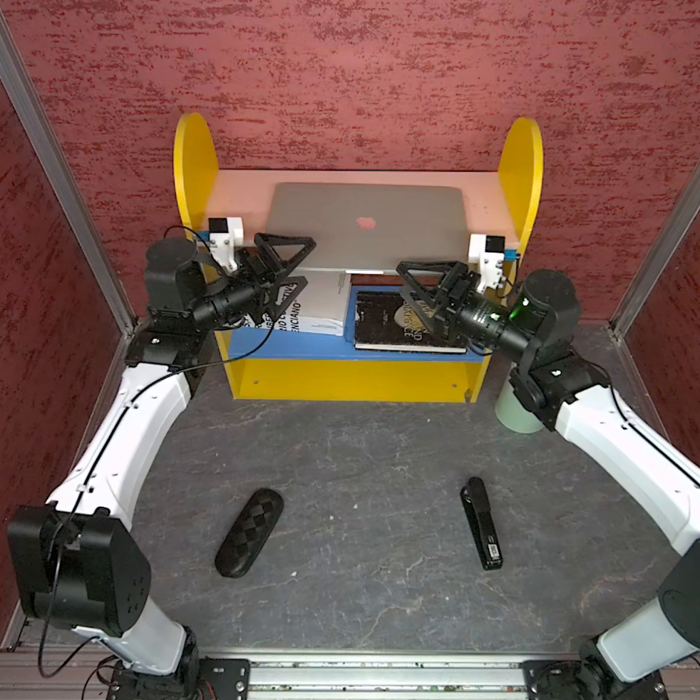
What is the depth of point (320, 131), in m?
0.91
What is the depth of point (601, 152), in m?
0.94
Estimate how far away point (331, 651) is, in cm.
79.1
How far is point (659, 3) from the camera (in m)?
0.77
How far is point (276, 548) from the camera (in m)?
0.89
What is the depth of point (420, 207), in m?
0.82
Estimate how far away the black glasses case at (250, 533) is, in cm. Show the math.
Actual span: about 15.6 cm
Edge pixels: (225, 575), (274, 491)
Span in pixels = sqrt((274 - 225)^2 + (575 - 491)^2) = 97 px
Focal length: about 520 px
Depth = focal length * actual span / span in pixels = 520 * 15.6 / 97 = 83.6 cm
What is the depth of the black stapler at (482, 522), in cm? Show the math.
Actual span: about 14.9 cm
Edge pixels: (469, 478), (496, 567)
Span in pixels = sqrt((496 - 469)^2 + (567 - 478)^2) = 93 px
Depth = focal length * actual span / span in pixels = 520 * 14.9 / 93 = 83.3 cm
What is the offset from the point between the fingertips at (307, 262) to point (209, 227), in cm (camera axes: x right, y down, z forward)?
-12.9, -4.1, -2.9
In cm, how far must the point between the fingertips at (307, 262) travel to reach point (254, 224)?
14.3
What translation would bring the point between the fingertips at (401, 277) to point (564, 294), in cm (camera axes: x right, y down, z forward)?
16.4, 4.3, -14.1
